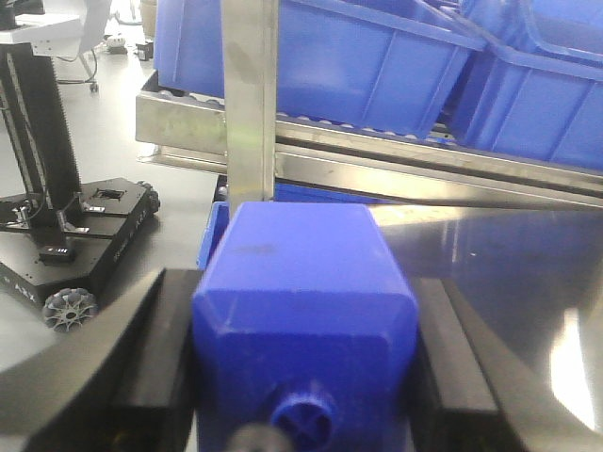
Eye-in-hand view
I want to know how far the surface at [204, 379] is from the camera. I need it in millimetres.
about 87 mm
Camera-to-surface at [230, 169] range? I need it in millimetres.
about 618 mm
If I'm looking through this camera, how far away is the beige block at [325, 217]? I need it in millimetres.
The camera can't see the beige block from here.
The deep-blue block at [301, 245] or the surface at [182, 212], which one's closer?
the deep-blue block at [301, 245]
